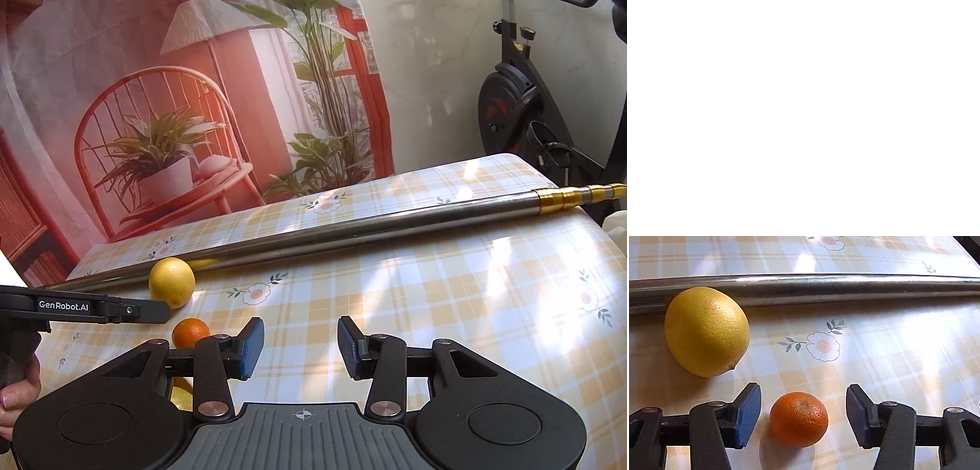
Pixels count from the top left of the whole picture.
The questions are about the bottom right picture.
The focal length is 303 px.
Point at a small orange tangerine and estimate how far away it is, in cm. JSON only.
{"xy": [800, 419], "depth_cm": 18.0}
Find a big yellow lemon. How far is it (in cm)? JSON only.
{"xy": [706, 332], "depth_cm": 17.4}
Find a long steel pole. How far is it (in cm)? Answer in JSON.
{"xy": [848, 284], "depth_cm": 28.1}
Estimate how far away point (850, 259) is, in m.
0.36
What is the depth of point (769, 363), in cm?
23.1
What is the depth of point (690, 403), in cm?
18.9
